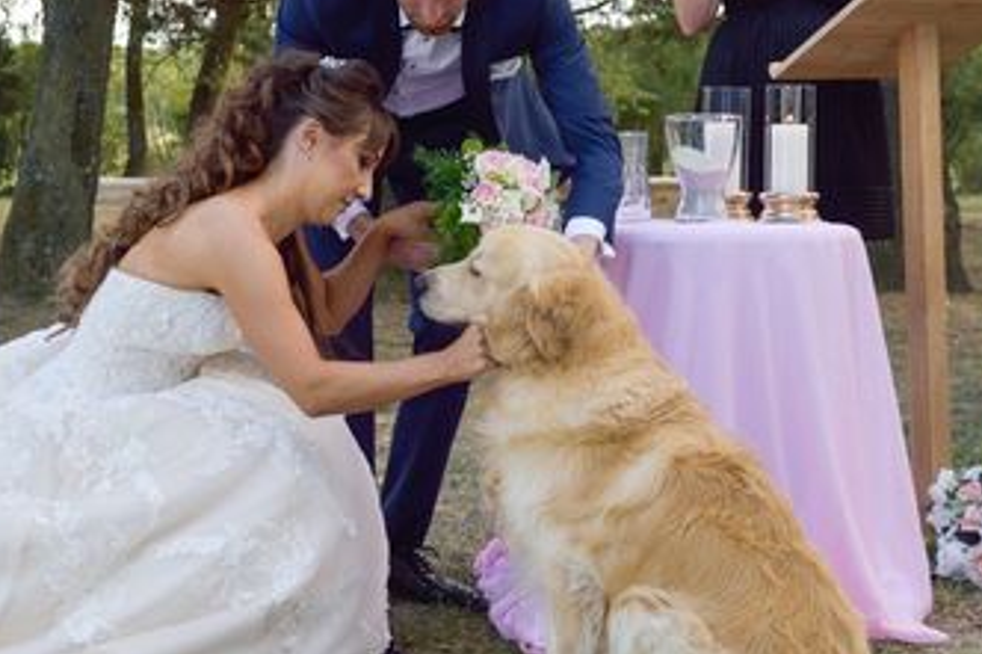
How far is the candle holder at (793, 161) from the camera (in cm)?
495.3
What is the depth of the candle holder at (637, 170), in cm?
498.8
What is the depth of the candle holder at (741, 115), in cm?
513.1
